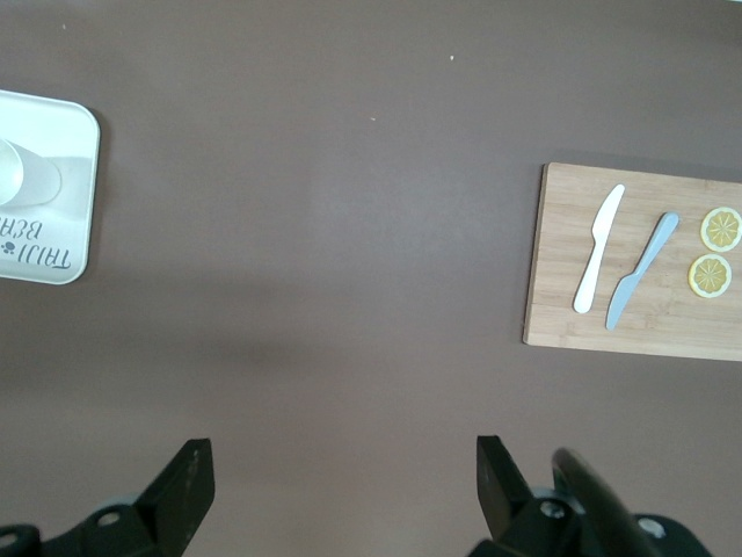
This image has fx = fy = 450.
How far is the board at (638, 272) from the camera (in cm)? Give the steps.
Physical span ≈ 23.7 cm
Edge pixels: (632, 352), (647, 173)
Span in pixels = sqrt((647 - 632)^2 + (352 - 173)^2) = 180 px
Distance from the camera = focal length * physical span / span in pixels = 450 * 23.7 / 180 = 59.2 cm
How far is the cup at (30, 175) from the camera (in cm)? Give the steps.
Physical span ≈ 5.9 cm
Edge pixels: (30, 151), (30, 204)
Span in pixels = 204 - 151 = 53 px
Distance from the camera = focal length * physical span / span in pixels = 450 * 5.9 / 53 = 50.1 cm
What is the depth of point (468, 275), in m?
0.589
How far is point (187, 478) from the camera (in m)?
0.128
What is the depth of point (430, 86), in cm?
56.6
